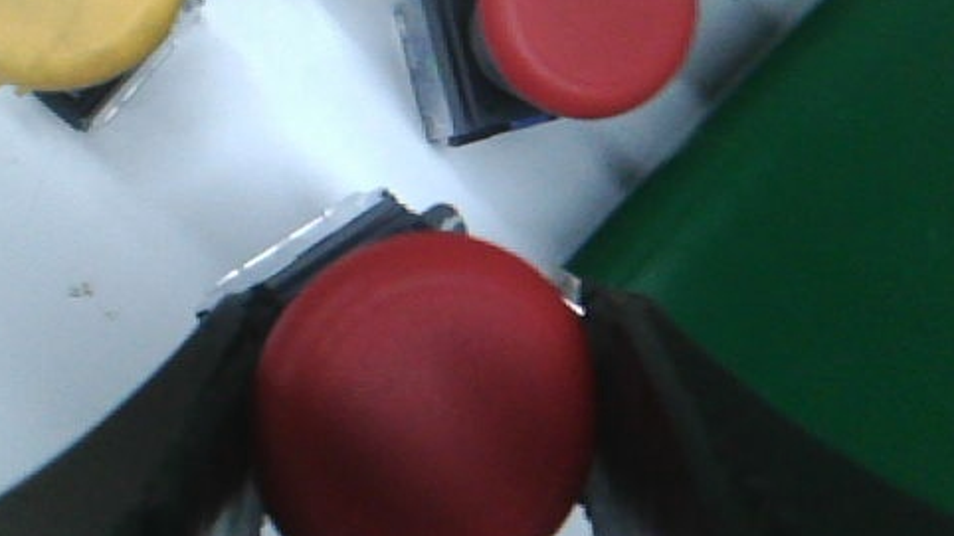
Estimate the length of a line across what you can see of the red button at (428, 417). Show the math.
True size: about 3.8 cm
Endpoints: (256, 417), (592, 417)
Apparent size = 592 - 256 = 336 px
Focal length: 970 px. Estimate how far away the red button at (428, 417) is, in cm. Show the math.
Distance from the camera = focal length * true size / apparent size = 970 * 3.8 / 336 = 11.0 cm
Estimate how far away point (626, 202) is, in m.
0.18
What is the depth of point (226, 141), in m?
0.22
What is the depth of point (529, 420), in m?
0.11
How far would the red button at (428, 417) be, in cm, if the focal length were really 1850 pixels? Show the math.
Distance from the camera = focal length * true size / apparent size = 1850 * 3.8 / 336 = 20.9 cm
